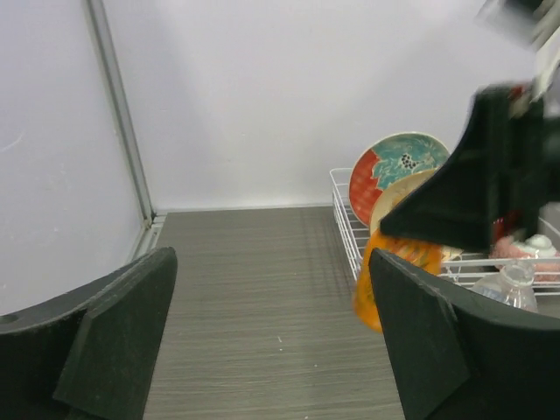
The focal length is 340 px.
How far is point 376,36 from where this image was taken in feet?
2.21

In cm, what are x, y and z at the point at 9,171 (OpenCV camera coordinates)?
(-32.1, -4.7, 40.1)

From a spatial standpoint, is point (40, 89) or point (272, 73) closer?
point (40, 89)

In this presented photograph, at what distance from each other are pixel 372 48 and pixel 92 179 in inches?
23.08

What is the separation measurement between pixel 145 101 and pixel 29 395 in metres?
0.74

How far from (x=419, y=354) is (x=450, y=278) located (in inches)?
22.80

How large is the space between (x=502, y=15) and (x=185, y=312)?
0.54 meters

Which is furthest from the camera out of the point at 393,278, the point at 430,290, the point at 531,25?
the point at 531,25

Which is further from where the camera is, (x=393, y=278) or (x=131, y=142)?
(x=131, y=142)

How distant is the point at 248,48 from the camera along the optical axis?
2.203 feet

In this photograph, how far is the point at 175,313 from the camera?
558 millimetres

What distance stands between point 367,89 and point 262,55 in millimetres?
231

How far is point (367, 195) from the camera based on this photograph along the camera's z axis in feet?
2.28

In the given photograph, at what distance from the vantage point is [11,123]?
1.339 ft

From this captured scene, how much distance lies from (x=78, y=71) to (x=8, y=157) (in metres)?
0.23

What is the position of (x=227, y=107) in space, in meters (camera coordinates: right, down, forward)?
(-0.112, -0.222, 0.729)

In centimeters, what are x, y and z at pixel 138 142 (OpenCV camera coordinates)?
(-31.4, -15.4, 75.6)

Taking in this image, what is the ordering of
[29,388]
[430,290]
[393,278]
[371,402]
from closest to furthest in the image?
[29,388] → [430,290] → [393,278] → [371,402]

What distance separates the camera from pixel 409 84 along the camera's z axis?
0.73 metres

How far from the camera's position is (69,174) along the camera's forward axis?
1.726 ft

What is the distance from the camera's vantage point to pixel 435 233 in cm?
23.8

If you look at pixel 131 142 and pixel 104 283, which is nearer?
pixel 104 283

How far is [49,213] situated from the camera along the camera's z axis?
0.47 meters
